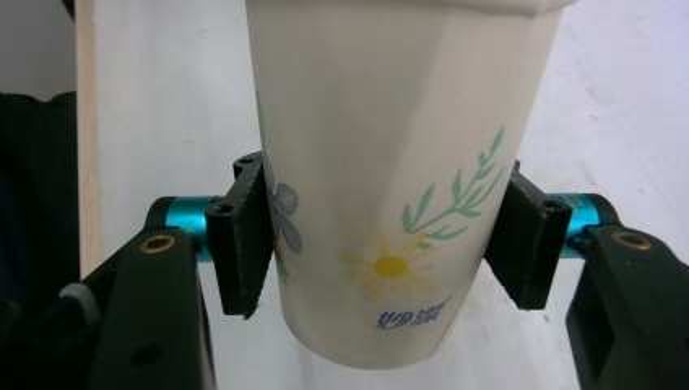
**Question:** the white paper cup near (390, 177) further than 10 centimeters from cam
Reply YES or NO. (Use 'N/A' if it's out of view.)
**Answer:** NO

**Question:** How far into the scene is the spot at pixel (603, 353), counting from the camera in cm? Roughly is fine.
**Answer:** Roughly 6 centimeters

